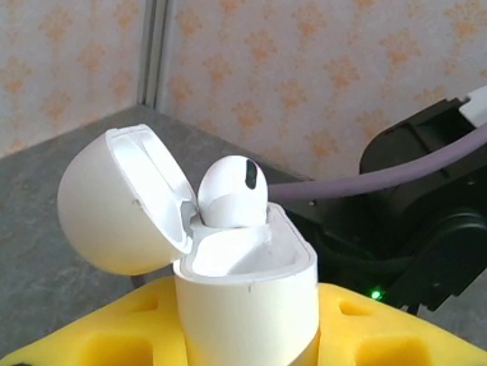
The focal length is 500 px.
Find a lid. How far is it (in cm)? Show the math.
Position in the image: (126, 198)
Edge pixels: (88, 146), (163, 266)
Apparent size = √((163 − 88)² + (266 − 146)²) = 142 px
True size ≈ 2.0 cm
Distance from the camera = focal length × true size ÷ apparent size = 500 × 2.0 ÷ 142 = 7.0 cm
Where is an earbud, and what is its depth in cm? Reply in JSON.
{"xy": [233, 183], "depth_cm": 9.4}
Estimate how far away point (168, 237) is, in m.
0.067
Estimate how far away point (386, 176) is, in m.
0.223
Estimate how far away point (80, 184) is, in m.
0.069
